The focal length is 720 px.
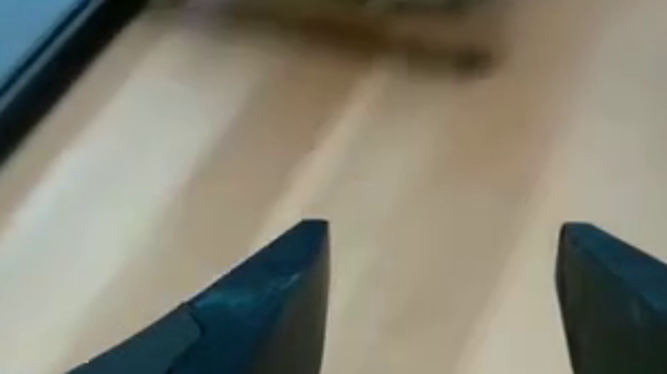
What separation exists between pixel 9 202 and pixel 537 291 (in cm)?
23.0

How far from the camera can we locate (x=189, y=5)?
37.7 centimetres

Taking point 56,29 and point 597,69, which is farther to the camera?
point 56,29

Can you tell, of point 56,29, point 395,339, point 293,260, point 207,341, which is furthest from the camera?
point 56,29

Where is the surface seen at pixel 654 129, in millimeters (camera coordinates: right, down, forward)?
(118, -21, 255)

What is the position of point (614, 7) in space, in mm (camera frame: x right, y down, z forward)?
(120, -77, 294)

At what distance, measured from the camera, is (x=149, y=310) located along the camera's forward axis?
10.72 inches

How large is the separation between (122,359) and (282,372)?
16 mm

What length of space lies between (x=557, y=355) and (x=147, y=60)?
24.1 centimetres

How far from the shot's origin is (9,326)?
285 mm

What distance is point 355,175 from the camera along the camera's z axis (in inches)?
11.11

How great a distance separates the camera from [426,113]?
11.44 inches

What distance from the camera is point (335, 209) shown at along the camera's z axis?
27.6 cm

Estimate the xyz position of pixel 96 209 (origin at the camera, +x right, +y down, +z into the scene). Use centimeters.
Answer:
(-9.9, 0.9, 31.0)

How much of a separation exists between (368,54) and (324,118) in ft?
0.13

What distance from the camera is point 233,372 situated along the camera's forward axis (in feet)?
0.21

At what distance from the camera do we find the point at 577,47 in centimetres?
28.7

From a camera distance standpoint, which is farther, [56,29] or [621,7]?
[56,29]

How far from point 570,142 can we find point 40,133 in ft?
0.80

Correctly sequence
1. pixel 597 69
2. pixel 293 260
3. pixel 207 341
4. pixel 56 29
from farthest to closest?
pixel 56 29, pixel 597 69, pixel 293 260, pixel 207 341

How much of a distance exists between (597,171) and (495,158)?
3.7 centimetres

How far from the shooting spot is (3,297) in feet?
0.97

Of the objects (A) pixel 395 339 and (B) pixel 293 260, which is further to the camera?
(A) pixel 395 339
